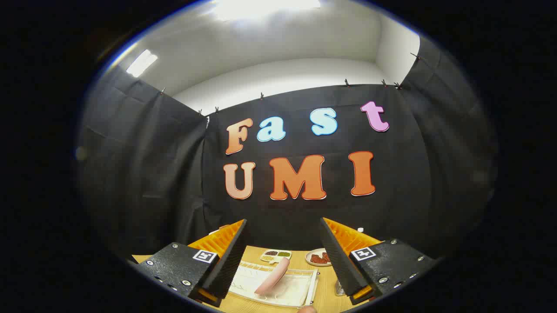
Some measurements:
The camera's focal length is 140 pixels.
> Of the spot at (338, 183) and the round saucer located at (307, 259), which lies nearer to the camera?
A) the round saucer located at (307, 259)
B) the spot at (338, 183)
A
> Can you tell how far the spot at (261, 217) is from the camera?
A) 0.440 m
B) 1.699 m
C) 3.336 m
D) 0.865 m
D
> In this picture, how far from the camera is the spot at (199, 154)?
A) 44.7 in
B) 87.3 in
A
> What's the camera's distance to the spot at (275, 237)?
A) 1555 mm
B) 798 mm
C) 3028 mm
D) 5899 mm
B
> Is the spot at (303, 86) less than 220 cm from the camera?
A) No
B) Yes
B
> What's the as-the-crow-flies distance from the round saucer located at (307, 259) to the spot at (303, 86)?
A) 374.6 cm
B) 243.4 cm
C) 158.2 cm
C
